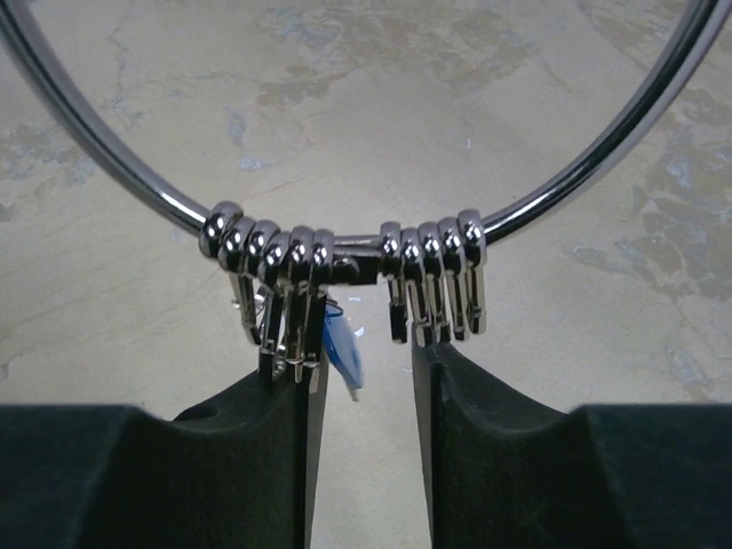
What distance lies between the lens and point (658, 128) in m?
0.310

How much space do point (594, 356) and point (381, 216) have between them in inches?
6.18

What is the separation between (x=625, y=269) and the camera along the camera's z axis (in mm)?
273

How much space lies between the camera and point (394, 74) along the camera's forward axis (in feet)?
1.166

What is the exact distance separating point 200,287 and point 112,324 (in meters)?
0.063

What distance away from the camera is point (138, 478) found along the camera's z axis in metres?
0.040

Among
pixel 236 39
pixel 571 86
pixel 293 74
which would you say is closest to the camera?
pixel 571 86

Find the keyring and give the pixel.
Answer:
(596, 173)

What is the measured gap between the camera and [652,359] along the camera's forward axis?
251 millimetres

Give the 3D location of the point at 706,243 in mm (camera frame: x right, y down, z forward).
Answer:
(206, -23, 274)

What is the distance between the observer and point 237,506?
62 mm

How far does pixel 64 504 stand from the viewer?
0.102ft

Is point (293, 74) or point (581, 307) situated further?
point (293, 74)

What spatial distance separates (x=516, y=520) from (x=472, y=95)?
0.334 metres

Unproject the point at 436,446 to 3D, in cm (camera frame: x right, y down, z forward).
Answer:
(1.5, 4.0, 10.8)

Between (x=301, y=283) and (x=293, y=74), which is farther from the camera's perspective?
(x=293, y=74)

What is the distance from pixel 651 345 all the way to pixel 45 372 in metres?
0.373

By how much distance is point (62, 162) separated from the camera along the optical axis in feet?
1.167
